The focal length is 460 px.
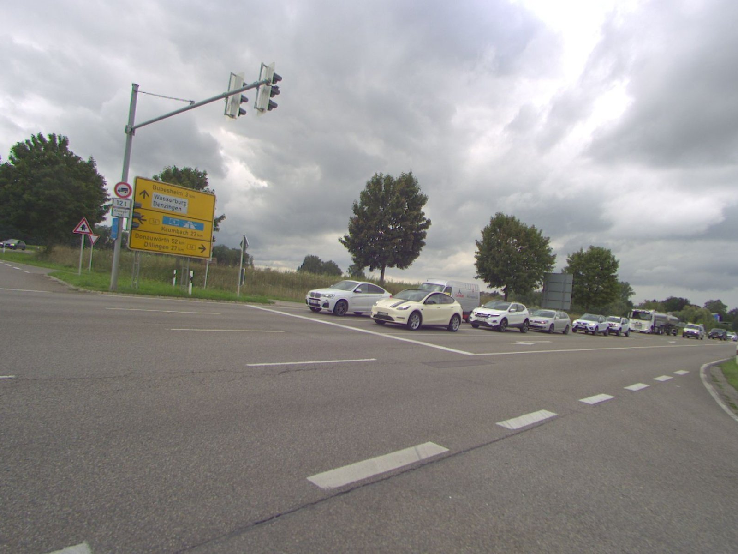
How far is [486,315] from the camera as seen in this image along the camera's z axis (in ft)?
76.2

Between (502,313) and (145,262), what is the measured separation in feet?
94.1

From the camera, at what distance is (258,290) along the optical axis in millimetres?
34236

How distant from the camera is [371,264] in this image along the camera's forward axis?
38500 millimetres

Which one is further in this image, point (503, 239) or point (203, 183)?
point (503, 239)

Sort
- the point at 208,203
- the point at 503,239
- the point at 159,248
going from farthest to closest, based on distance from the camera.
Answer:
the point at 503,239, the point at 208,203, the point at 159,248

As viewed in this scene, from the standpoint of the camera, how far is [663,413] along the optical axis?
294 inches

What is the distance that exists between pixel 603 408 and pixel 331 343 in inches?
231

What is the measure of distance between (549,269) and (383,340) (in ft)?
138

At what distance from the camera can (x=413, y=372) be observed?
834 cm

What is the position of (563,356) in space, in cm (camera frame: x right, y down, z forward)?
(645, 251, 1476)

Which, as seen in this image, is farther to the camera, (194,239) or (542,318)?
(542,318)

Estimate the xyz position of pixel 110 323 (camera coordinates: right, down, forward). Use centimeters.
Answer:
(-538, 93, 963)

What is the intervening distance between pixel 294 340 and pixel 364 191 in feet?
100

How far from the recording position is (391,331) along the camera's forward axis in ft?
51.3

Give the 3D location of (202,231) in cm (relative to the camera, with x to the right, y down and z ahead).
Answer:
(-730, -193, 2028)

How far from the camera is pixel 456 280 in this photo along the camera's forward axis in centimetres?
2721

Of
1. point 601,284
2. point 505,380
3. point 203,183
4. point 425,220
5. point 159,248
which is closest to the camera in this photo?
point 505,380

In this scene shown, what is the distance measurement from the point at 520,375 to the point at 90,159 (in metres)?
47.6

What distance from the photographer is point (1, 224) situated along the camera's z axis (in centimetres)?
3993

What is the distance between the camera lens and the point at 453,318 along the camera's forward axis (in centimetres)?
1937

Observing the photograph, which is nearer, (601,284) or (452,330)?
(452,330)

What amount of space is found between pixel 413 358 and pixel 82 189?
1671 inches
